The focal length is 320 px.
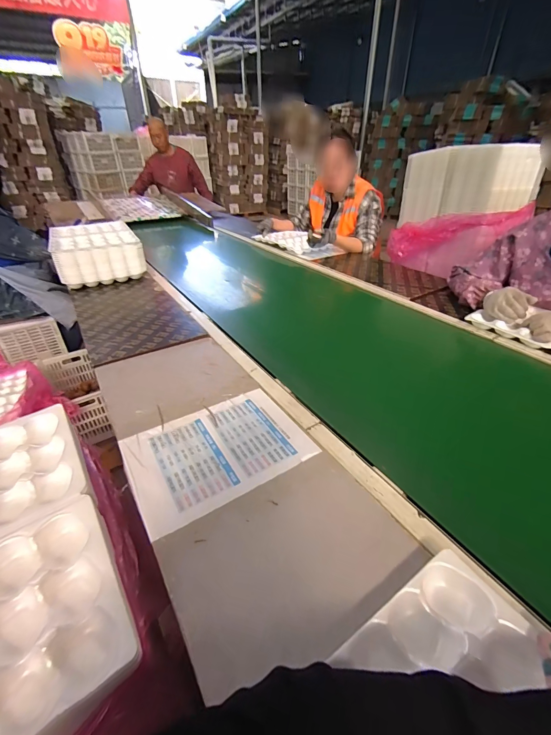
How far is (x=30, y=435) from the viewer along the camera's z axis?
55.6cm

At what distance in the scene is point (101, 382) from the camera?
712mm

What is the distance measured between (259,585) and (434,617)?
0.634 feet

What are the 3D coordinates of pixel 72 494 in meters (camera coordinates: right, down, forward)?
(-0.284, 0.178, 0.447)

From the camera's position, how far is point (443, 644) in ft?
1.044

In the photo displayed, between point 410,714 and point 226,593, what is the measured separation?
218 mm

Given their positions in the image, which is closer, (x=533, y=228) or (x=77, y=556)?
(x=77, y=556)

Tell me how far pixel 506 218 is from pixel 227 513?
1490 millimetres

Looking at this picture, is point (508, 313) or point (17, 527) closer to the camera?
point (17, 527)

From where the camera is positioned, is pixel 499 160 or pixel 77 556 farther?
pixel 499 160

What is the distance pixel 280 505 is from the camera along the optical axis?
18.22 inches

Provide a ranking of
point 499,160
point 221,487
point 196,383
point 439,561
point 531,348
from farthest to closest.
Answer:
1. point 499,160
2. point 531,348
3. point 196,383
4. point 221,487
5. point 439,561

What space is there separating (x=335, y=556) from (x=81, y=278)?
1.248 metres

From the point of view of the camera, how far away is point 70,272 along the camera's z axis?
1156 mm

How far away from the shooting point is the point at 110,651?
32.3 centimetres

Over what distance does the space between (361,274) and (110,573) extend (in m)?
1.311

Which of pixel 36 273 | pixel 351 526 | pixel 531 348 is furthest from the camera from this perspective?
pixel 36 273

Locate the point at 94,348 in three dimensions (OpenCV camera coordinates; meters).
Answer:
(-0.463, -0.049, 0.816)

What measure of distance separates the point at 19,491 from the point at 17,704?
24.8 cm

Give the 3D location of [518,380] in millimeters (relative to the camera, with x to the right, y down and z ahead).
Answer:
(707, 38, 930)

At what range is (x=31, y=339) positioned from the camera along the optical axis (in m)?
1.800

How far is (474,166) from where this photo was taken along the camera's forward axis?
50.31 inches

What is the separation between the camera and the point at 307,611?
1.180 feet
